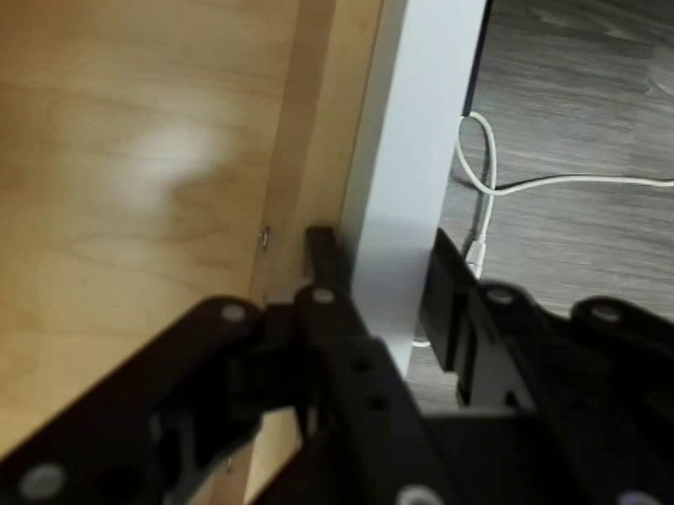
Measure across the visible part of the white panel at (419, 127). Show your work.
True span ≈ 2.3 cm
Endpoints: (361, 116), (456, 135)
Span in the image = √((456 − 361)² + (135 − 116)²) = 97 px
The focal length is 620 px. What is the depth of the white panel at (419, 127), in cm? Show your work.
Distance = focal length × true span ÷ span in the image = 620 × 2.3 ÷ 97 = 14.7 cm
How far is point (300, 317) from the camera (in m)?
0.12
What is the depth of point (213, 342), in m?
0.11
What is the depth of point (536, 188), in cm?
102.1
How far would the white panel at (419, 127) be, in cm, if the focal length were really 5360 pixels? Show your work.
Distance = focal length × true span ÷ span in the image = 5360 × 2.3 ÷ 97 = 127.1 cm
